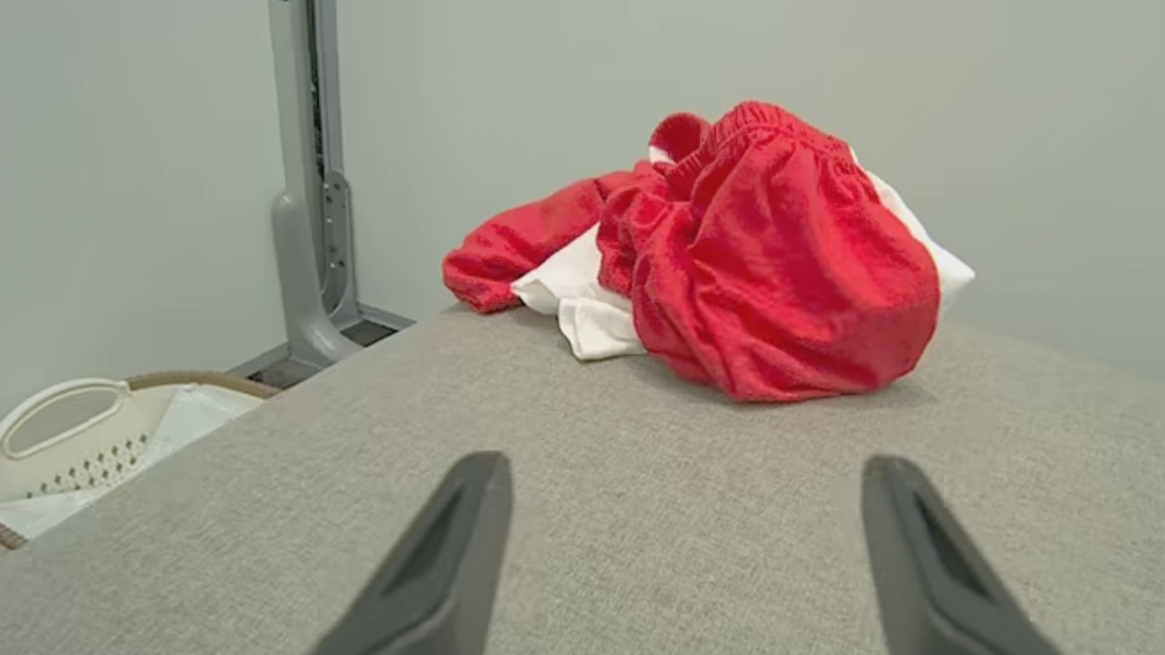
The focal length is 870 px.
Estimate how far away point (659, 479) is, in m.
0.339
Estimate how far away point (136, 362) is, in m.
0.786
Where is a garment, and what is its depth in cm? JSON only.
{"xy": [773, 274], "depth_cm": 38.9}
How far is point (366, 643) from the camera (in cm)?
7.7
